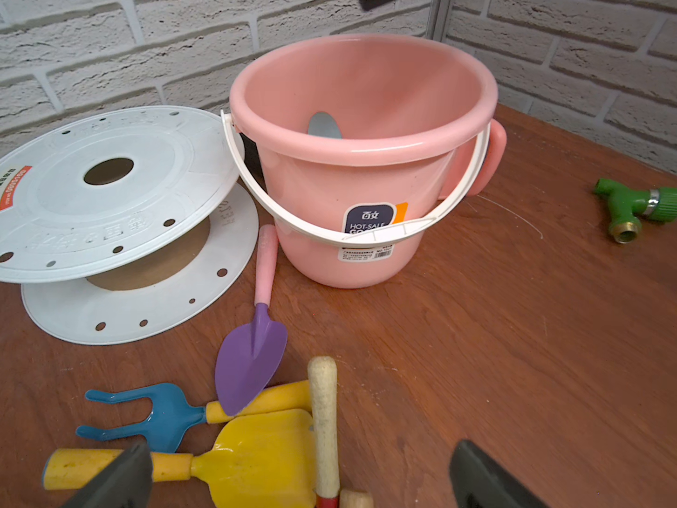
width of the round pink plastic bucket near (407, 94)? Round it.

20 cm

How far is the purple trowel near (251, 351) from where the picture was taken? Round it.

31 cm

